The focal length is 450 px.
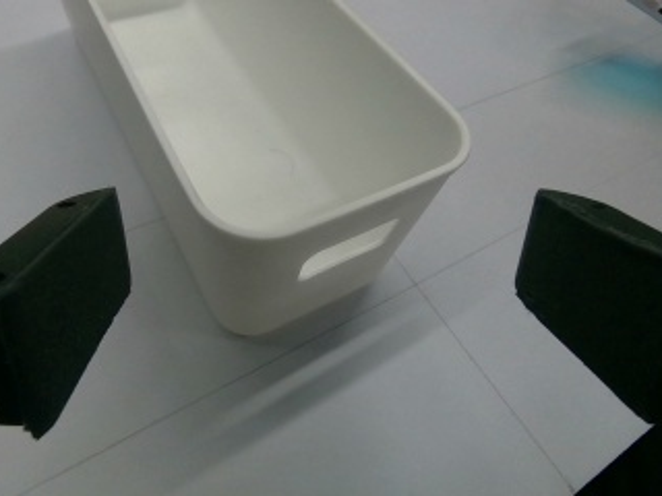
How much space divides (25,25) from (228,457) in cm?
31.0

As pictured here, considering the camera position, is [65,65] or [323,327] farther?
[65,65]

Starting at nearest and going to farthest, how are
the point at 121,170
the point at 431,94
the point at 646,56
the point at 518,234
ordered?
the point at 431,94
the point at 121,170
the point at 518,234
the point at 646,56

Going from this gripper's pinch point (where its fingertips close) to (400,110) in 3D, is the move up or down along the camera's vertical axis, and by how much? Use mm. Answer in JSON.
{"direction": "up", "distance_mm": 49}

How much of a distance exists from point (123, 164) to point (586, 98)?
32.5 cm

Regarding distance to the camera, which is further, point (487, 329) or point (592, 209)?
point (487, 329)

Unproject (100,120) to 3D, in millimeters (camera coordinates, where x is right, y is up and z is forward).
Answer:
(-136, 75, 254)

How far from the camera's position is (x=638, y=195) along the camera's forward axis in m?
0.30

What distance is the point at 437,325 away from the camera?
221 mm

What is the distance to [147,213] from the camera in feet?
0.74

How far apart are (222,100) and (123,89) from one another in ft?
0.40

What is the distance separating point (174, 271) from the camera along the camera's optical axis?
0.21m

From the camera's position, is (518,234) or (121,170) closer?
(121,170)

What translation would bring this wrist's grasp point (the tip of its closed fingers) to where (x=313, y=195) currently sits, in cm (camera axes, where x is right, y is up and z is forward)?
(-0.6, 2.4, 14.0)

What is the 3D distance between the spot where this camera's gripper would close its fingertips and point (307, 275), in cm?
5.6

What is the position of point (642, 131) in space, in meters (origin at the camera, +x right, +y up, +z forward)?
(0.218, 0.082, 0.334)

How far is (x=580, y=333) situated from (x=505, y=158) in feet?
0.75

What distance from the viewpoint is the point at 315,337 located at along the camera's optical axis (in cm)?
20.7

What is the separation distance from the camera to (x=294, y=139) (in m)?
0.26

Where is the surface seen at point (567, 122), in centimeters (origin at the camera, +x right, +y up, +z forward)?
(16.3, 8.7, 32.4)

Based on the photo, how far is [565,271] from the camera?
0.09 m

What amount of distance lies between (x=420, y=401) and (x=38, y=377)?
16.5 cm

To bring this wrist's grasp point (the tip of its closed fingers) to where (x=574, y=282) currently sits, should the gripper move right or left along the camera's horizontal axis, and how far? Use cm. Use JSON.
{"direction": "right", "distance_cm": 4.9}

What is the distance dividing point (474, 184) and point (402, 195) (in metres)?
0.15

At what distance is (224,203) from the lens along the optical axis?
9.30 inches

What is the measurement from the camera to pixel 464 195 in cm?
27.0

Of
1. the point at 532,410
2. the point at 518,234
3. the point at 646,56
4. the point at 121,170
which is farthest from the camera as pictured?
the point at 646,56
